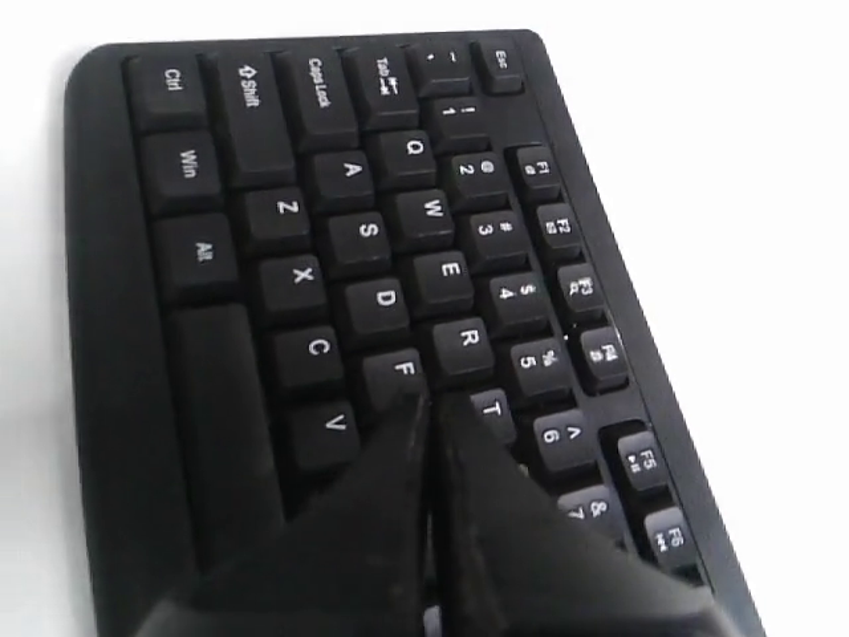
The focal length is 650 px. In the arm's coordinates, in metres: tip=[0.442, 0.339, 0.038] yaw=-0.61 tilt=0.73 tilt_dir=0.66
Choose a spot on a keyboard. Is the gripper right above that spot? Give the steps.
Keyboard: at (323, 226)
Going straight down, the gripper lands at: (390, 483)
Error right in the picture ~ -0.020 m
Error up in the picture ~ 0.063 m
Picture right, in the arm's axes = (cos(yaw), sin(yaw)) = (cos(-0.61), sin(-0.61)) = (0.820, -0.573)
Picture up, in the arm's axes = (-sin(yaw), cos(yaw)) = (0.573, 0.820)
Move = error right * picture right + error up * picture up = -0.020 * (0.820, -0.573) + 0.063 * (0.573, 0.820) = (0.020, 0.063) m
New position = tip + move = (0.442, 0.339) + (0.020, 0.063) = (0.462, 0.402) m
Distance to move = sqrt(0.020**2 + 0.063**2) = 0.066 m
Lined up (within 0.02 m)? 0.066 >= 0.02, so no
